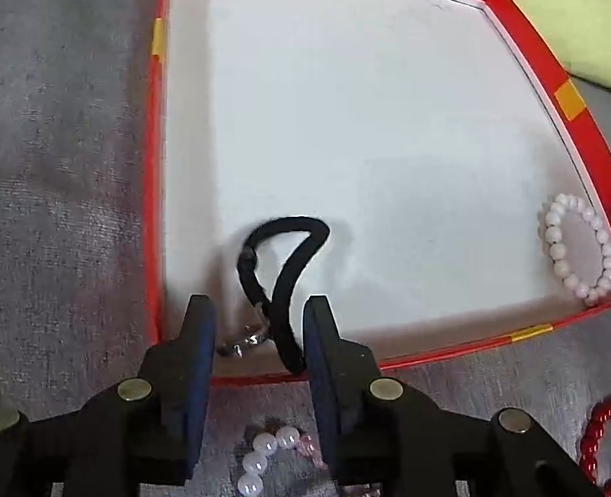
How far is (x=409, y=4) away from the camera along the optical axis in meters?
0.269

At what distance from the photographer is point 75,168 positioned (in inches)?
5.92

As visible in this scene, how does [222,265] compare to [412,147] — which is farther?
[412,147]

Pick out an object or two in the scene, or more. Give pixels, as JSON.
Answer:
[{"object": "red bead bracelet", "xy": [609, 448]}, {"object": "black hair band", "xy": [297, 251]}, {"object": "pearl bracelet", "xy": [579, 248]}, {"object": "white bead bracelet", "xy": [255, 483]}, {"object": "small metal ring", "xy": [245, 342]}]

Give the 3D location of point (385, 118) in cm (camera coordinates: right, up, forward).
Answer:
(4.2, 6.5, 21.0)

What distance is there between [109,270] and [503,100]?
0.251 m

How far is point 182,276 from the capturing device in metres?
0.148

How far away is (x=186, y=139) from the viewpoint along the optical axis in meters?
0.171

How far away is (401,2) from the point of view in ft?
0.875

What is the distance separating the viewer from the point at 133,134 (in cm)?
16.7

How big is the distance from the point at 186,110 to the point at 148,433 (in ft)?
0.476

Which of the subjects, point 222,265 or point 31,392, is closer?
point 31,392

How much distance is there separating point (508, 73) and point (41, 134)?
0.297 meters

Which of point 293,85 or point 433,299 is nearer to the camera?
point 433,299

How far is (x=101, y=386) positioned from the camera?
0.122m

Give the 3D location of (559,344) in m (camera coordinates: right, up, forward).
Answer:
(0.132, -0.052, 0.192)

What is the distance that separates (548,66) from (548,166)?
87mm

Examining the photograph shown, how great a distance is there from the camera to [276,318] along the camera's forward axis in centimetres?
14.6
